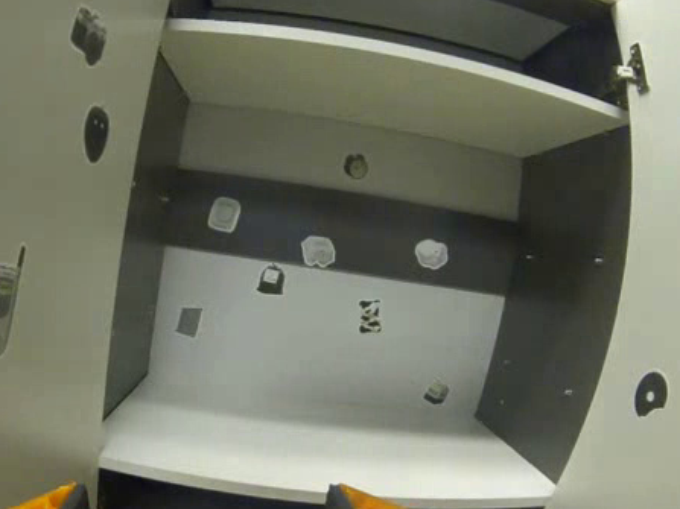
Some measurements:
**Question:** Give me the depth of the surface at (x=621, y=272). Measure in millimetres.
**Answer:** Approximately 425 millimeters.

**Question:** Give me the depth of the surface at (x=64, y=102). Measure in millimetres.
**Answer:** Approximately 222 millimeters.

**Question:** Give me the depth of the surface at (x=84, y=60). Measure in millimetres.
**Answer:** Approximately 233 millimeters.

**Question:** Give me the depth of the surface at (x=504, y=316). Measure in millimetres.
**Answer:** Approximately 674 millimeters.

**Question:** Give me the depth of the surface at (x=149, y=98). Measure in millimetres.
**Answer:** Approximately 406 millimeters.

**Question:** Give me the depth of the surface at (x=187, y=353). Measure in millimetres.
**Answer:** Approximately 620 millimeters.

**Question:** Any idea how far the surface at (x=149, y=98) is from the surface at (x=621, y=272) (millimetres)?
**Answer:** Estimated: 487 millimeters.

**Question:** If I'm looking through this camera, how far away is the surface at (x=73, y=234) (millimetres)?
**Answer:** 264 millimeters, roughly.

